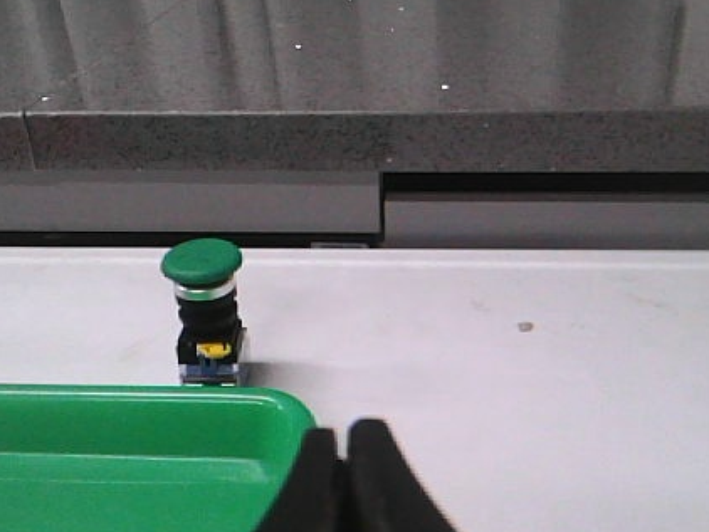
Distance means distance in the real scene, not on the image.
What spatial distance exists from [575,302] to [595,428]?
0.113 meters

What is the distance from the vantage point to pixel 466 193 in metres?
0.544

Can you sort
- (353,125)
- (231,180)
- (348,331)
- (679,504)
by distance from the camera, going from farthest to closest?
1. (231,180)
2. (353,125)
3. (348,331)
4. (679,504)

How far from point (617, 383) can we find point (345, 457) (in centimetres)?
34.7

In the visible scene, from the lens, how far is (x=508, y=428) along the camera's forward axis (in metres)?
0.393

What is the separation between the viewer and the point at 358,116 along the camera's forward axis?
1.649 feet

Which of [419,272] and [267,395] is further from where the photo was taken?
[419,272]

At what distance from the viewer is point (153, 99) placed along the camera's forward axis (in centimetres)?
53.8

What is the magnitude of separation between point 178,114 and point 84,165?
2.90 inches

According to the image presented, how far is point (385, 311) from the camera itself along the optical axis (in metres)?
0.486

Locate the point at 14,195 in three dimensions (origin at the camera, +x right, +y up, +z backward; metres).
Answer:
(-0.232, 0.048, -0.562)

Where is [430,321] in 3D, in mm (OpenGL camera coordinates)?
(44, -32, -476)

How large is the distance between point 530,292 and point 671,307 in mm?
79

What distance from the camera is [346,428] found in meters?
0.392

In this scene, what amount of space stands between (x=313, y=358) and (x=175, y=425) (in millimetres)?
95

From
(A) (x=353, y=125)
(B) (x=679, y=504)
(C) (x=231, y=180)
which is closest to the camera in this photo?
(B) (x=679, y=504)

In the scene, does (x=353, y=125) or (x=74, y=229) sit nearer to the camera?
(x=353, y=125)

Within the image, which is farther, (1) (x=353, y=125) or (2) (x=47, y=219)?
(2) (x=47, y=219)

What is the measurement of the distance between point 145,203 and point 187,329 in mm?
191

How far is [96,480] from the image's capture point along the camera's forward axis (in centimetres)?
36.8

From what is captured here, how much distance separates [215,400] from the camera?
1.232ft

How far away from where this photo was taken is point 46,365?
1.475ft

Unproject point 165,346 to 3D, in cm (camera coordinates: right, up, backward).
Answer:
(-10.6, -4.5, -46.3)
